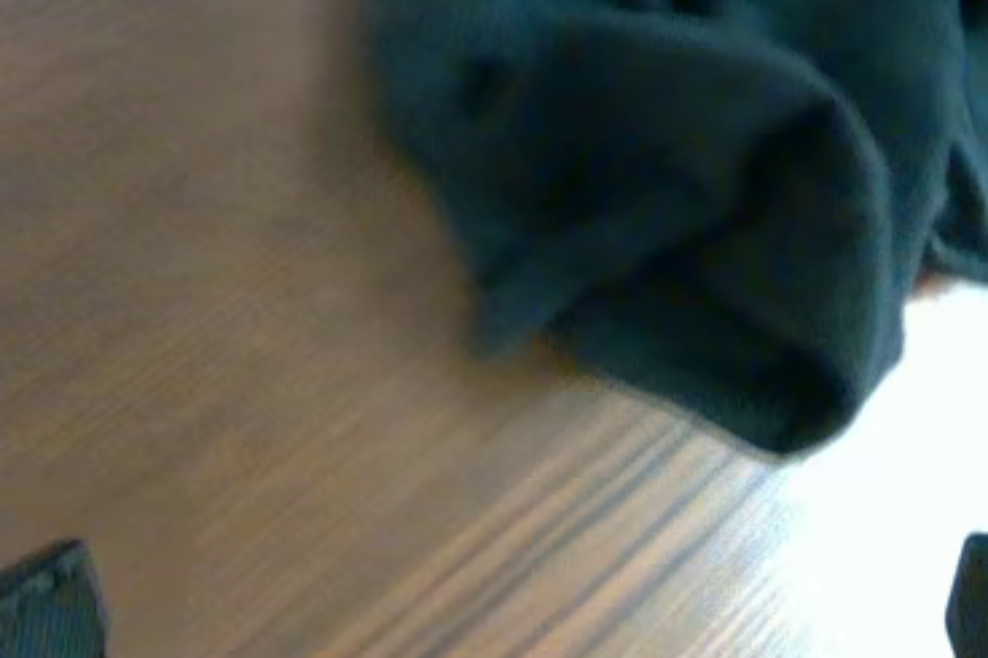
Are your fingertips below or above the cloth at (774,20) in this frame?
below
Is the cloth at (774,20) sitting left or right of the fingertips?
right
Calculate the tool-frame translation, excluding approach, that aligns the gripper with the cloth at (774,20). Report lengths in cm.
right 6.1 centimetres, then up 3.4 centimetres
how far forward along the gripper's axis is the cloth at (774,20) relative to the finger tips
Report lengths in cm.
15.4 centimetres
